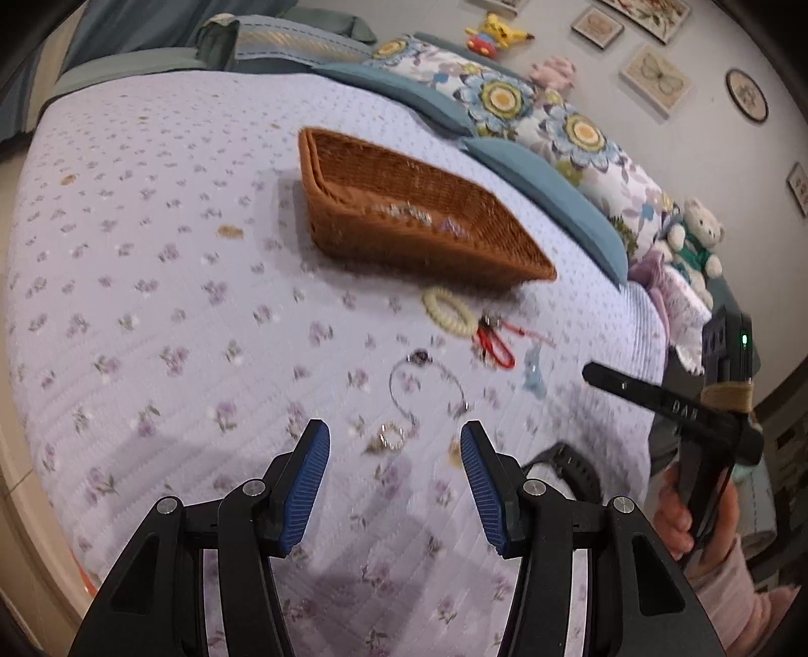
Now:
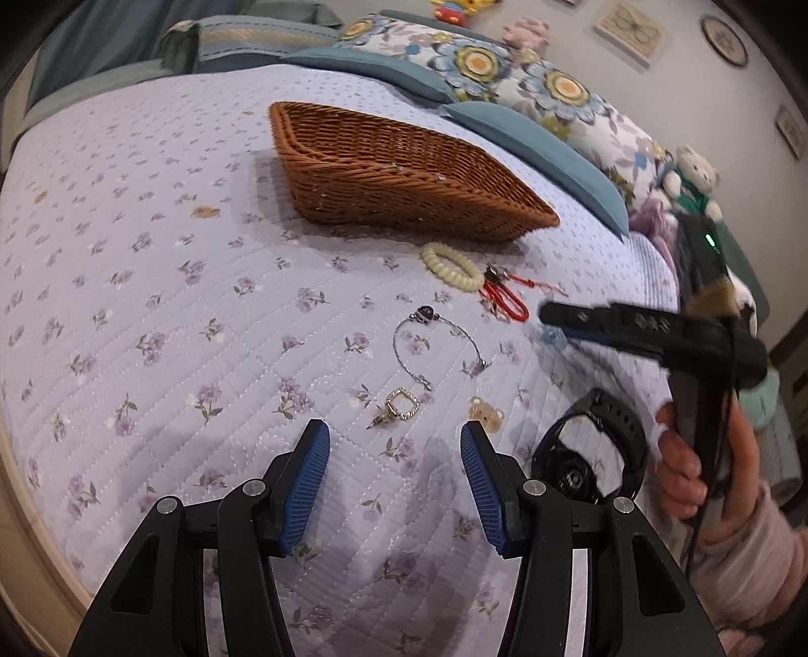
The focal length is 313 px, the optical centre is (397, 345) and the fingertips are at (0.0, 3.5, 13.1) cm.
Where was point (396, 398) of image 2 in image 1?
[386, 431]
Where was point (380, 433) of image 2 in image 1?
[370, 459]
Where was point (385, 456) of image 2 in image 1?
[373, 479]
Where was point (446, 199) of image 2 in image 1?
[452, 251]
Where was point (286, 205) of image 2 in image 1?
[305, 235]
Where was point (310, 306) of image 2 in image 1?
[320, 340]
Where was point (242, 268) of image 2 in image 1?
[261, 296]
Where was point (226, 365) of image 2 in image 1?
[243, 385]
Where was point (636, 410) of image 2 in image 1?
[596, 463]
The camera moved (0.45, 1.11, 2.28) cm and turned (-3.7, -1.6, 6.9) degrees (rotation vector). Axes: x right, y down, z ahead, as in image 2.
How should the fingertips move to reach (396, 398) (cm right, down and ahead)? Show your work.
Same point in image 1: (386, 431)
Lens distortion: too large to triangulate
Depth by eye ~ 14.9 cm
Right of the camera = (x - centre x) * depth / focal length = (396 - 397) * 14.9 / 313 = 0.0 cm
Down from the camera = (y - centre y) * depth / focal length = (398 - 345) * 14.9 / 313 = 2.5 cm
Offset = (right, down, depth) - fingertips = (0.0, 2.5, 14.9) - (0.0, 3.5, 13.1) = (0.0, -1.0, 1.8) cm
Between the fingers? no
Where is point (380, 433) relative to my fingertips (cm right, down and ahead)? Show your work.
Same point in image 1: (370, 459)
Lens distortion: small
With the camera's turn undone = (370, 459) rotated by (3.7, 1.6, -6.9) degrees = (392, 438)
Disparity in x = 392 - 380 = 12 px
Pixels from centre = 392 - 397 = -5 px
Depth = (focal length * move right - pixels from centre * move ahead) / disparity = (313 * 0.45 - (-5) * 2.28) / 12 = (140.85 - (-11.4)) / 12 = 152.25 / 12 = 12.7 cm
Right of the camera = (x - centre x) * depth / focal length = (380 - 397) * 12.7 / 313 = -0.7 cm
Down from the camera = (y - centre y) * depth / focal length = (433 - 345) * 12.7 / 313 = 3.6 cm
Offset = (right, down, depth) - fingertips = (-0.7, 3.6, 12.7) - (0.0, 3.5, 13.1) = (-0.7, 0.1, -0.4) cm
Between the fingers? yes
